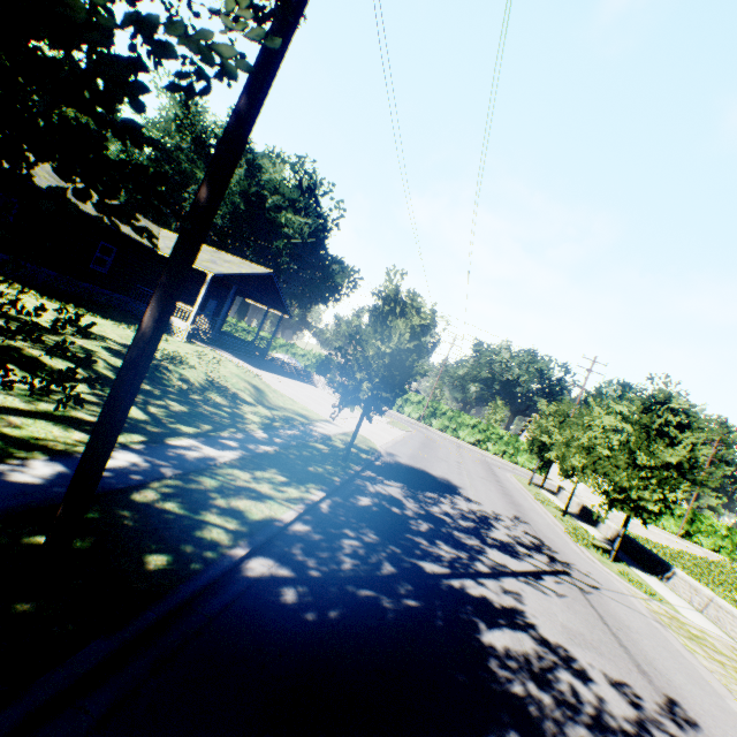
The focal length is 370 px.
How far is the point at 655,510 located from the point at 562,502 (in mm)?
14823

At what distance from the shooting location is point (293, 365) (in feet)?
113

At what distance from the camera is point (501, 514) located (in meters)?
15.0

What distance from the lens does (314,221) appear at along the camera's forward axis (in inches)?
2790

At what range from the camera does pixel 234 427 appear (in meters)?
11.3

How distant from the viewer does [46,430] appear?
6.40m

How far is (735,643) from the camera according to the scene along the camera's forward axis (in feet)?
35.3

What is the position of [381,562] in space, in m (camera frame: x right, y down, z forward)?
(0.25, 3.59, 6.82)

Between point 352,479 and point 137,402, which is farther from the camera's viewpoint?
point 352,479

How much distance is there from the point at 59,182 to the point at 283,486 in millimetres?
20901

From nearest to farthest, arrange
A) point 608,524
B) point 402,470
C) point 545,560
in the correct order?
1. point 545,560
2. point 402,470
3. point 608,524

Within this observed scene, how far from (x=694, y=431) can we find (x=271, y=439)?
15216 mm

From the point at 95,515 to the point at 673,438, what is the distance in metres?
17.6

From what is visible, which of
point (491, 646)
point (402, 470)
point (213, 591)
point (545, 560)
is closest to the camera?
point (213, 591)

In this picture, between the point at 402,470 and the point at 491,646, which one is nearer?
the point at 491,646

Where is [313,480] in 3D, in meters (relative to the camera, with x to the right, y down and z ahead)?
(-1.38, 2.83, 9.28)

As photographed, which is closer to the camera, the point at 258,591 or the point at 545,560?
the point at 258,591

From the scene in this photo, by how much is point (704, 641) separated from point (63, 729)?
1405 cm

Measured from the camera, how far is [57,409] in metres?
2.39

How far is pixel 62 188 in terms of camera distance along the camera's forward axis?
1.69 meters

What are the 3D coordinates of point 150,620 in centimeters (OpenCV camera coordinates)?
(-210, 242, 354)

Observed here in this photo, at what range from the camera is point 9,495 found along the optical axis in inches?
173

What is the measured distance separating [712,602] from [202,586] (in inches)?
650
